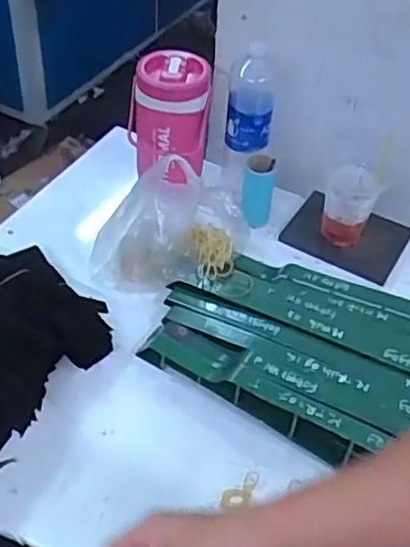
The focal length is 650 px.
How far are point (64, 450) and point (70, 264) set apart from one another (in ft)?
1.180

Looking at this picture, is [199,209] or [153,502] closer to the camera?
[153,502]

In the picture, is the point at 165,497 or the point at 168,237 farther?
the point at 168,237

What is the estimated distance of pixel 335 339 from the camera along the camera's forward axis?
959mm

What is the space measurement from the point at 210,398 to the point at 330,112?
596mm

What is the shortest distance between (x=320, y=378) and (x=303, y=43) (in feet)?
2.247

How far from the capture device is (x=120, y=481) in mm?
890

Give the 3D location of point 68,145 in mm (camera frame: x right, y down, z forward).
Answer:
(-546, -509, 2549)

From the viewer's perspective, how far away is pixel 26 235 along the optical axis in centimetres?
118.2

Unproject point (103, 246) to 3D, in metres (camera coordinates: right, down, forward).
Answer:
(-0.178, -0.048, 1.130)

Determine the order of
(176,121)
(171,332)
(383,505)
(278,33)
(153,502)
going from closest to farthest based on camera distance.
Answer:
(383,505), (153,502), (171,332), (176,121), (278,33)

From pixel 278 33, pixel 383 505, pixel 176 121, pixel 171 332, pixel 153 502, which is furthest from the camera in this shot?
pixel 278 33

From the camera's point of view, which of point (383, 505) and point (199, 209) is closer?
point (383, 505)

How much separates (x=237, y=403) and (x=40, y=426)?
28.0 centimetres

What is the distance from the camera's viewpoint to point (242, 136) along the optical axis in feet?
3.847

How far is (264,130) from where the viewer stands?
1.167 m

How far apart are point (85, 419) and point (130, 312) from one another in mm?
205

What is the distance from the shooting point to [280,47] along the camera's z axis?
1.274 m

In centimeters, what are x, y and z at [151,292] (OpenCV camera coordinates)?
(-9.2, 3.2, 110.6)

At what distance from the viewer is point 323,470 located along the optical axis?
2.968 feet

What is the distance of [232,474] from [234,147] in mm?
584

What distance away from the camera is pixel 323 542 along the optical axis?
0.459 m

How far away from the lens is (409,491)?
0.446 m
